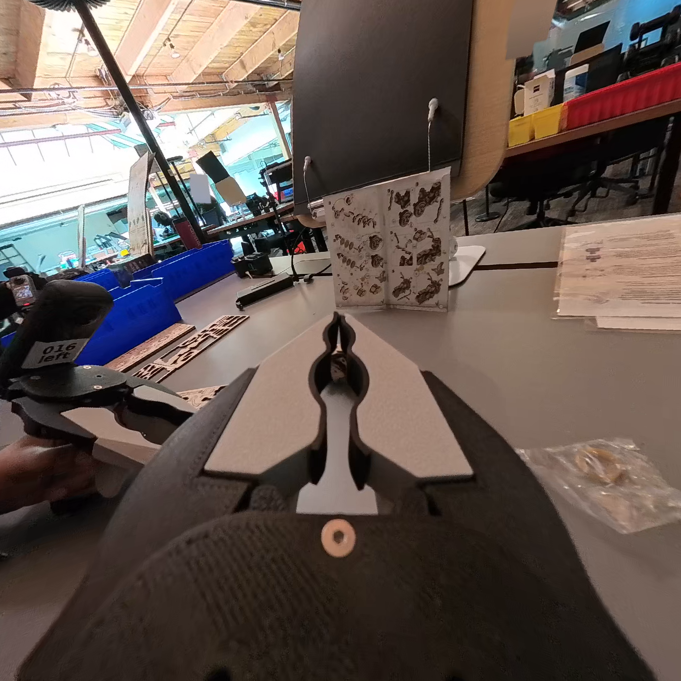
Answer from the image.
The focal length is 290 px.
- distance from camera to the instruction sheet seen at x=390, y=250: 389mm.
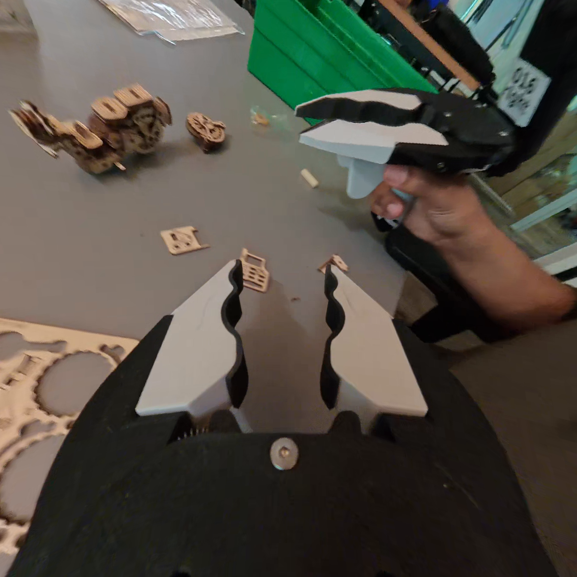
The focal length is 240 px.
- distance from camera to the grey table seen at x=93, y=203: 183mm.
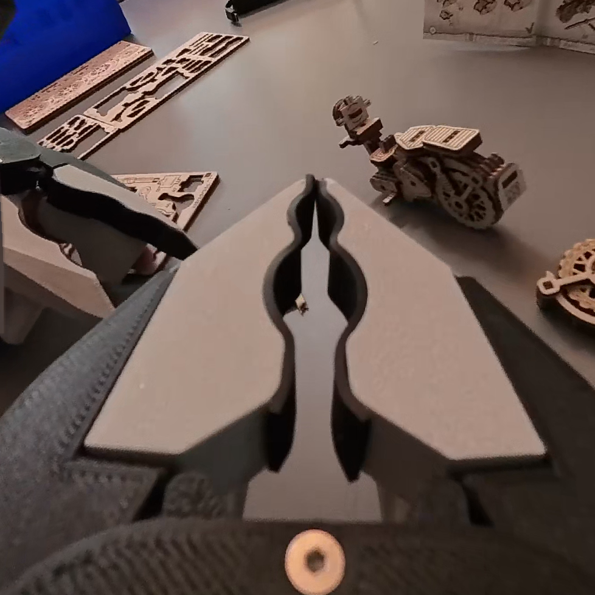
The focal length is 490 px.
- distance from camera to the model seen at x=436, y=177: 225mm.
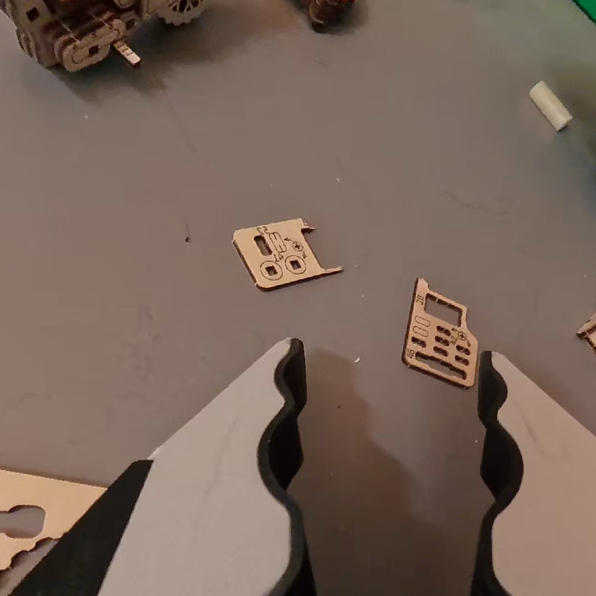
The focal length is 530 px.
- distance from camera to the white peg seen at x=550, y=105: 283mm.
